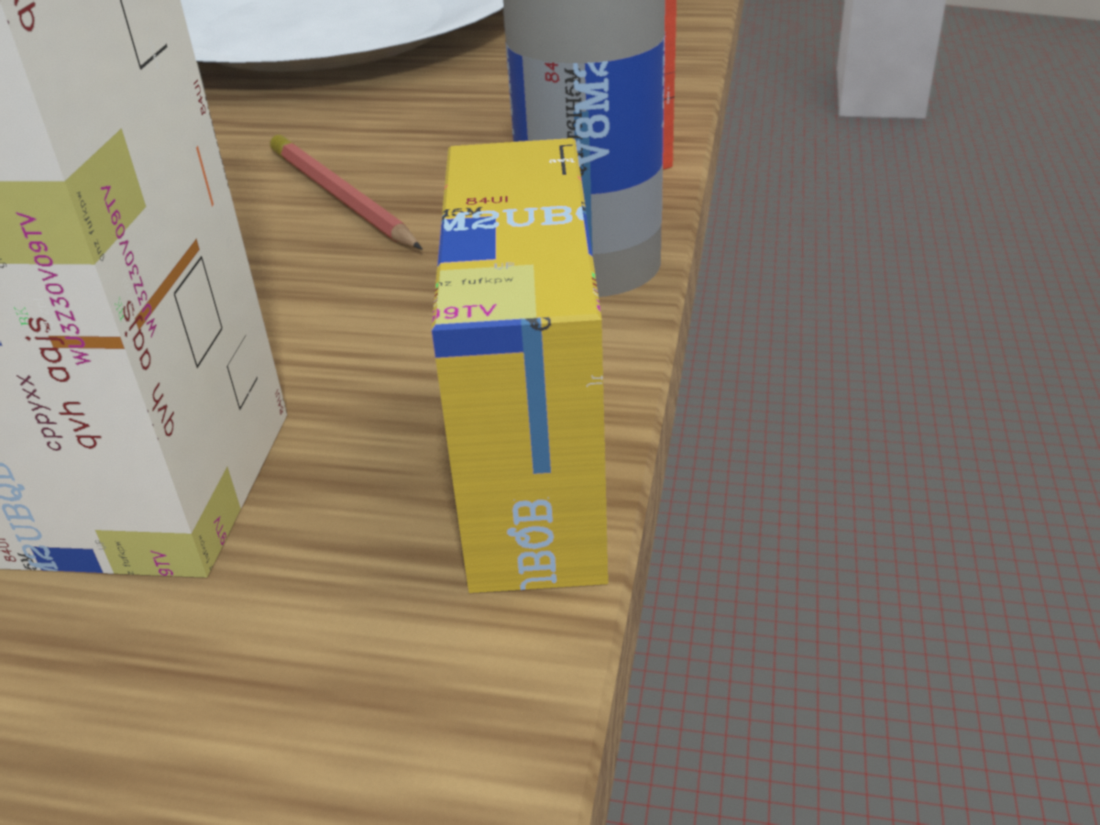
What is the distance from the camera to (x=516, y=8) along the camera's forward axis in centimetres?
27.7

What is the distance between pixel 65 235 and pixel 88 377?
0.03 m

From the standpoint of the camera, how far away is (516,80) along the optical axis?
0.29 metres

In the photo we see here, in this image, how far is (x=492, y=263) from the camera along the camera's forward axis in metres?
0.20

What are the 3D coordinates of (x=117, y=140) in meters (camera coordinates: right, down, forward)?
(-0.079, -0.050, 0.192)

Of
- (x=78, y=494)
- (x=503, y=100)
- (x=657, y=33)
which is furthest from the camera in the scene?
(x=503, y=100)

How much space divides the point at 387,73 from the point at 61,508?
1.049 ft

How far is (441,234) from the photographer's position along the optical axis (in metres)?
0.21

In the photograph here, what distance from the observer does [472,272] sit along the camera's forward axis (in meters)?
0.20

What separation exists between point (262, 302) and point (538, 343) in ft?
0.55

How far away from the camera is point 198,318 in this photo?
0.23m

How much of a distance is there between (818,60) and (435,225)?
2248mm

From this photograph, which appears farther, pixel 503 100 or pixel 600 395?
pixel 503 100

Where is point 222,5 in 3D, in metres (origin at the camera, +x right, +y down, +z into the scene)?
(-0.178, -0.221, 0.569)

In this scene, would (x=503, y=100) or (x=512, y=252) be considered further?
(x=503, y=100)

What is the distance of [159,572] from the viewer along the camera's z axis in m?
0.23

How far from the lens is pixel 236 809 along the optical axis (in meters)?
0.19

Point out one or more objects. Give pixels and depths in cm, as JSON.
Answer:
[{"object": "pencil", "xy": [344, 192], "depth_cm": 37.5}]
